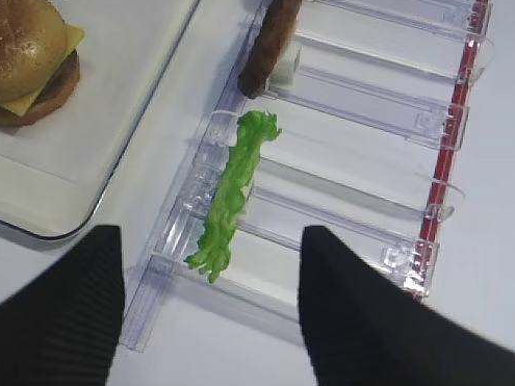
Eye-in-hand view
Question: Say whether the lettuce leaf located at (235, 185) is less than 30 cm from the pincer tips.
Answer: yes

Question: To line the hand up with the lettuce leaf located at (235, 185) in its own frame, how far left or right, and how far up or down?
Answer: right: 1.3 cm, then down: 5.5 cm

